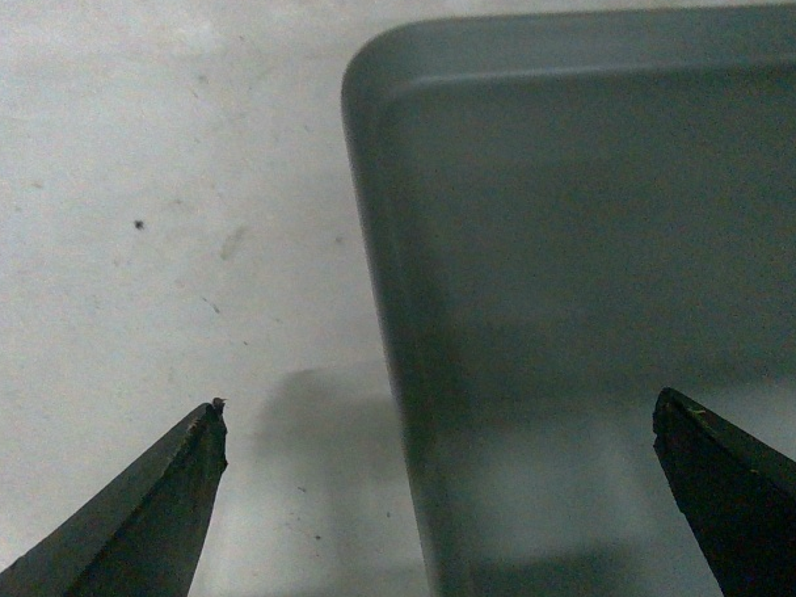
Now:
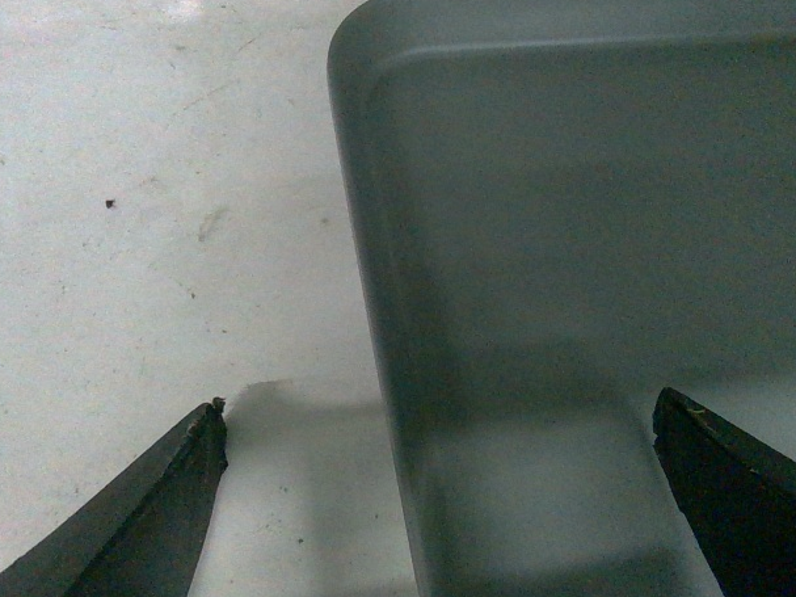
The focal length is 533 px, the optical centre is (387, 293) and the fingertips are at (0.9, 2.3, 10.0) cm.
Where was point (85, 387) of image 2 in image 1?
[118, 395]
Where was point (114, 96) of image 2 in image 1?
[142, 124]
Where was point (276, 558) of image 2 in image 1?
[295, 554]
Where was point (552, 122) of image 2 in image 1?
[550, 143]
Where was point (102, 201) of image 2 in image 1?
[132, 222]
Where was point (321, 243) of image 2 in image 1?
[336, 261]
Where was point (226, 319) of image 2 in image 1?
[247, 332]
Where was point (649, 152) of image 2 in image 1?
[640, 170]
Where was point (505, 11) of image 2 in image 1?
[508, 42]
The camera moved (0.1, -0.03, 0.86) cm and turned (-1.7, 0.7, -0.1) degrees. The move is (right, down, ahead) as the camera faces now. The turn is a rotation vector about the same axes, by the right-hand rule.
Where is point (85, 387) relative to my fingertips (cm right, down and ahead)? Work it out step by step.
Same point in image 1: (118, 395)
Lens distortion: small
Corrected for the turn = (118, 395) rotated by (1.7, -0.7, 0.1) degrees = (111, 379)
Disparity in x = 111 - 85 = 26 px
Pixels from centre = 111 - 387 = -276 px
Depth = (focal length * move right - pixels from centre * move ahead) / disparity = (533 * 0.1 - (-276) * 0.86) / 26 = (53.3 - (-237.36)) / 26 = 290.66 / 26 = 11.2 cm
Right of the camera = (x - centre x) * depth / focal length = (85 - 387) * 11.2 / 533 = -6.3 cm
Down from the camera = (y - centre y) * depth / focal length = (387 - 293) * 11.2 / 533 = 2.0 cm
Offset = (right, down, depth) - fingertips = (-6.3, 2.0, 11.2) - (0.9, 2.3, 10.0) = (-7.2, -0.3, 1.2) cm
Between the fingers? no
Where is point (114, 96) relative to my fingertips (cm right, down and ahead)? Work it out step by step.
Same point in image 1: (142, 124)
Lens distortion: small
Corrected for the turn = (142, 124) rotated by (1.7, -0.7, 0.1) degrees = (132, 105)
Disparity in x = 132 - 114 = 18 px
Pixels from centre = 132 - 387 = -255 px
Depth = (focal length * move right - pixels from centre * move ahead) / disparity = (533 * 0.1 - (-255) * 0.86) / 18 = (53.3 - (-219.3)) / 18 = 272.6 / 18 = 15.1 cm
Right of the camera = (x - centre x) * depth / focal length = (114 - 387) * 15.1 / 533 = -7.7 cm
Down from the camera = (y - centre y) * depth / focal length = (96 - 293) * 15.1 / 533 = -5.6 cm
Offset = (right, down, depth) - fingertips = (-7.7, -5.6, 15.1) - (0.9, 2.3, 10.0) = (-8.6, -7.9, 5.1) cm
Between the fingers? no
